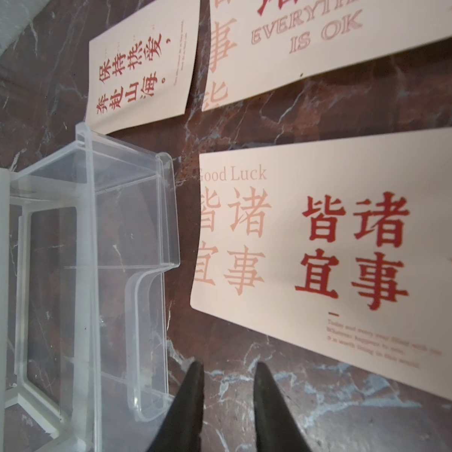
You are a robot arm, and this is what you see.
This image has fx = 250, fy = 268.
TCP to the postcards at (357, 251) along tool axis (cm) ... 3.7
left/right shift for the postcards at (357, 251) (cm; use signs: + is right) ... 5.9
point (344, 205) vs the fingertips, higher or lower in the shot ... higher
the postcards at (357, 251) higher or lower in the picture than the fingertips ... higher
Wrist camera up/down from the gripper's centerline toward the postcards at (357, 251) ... up
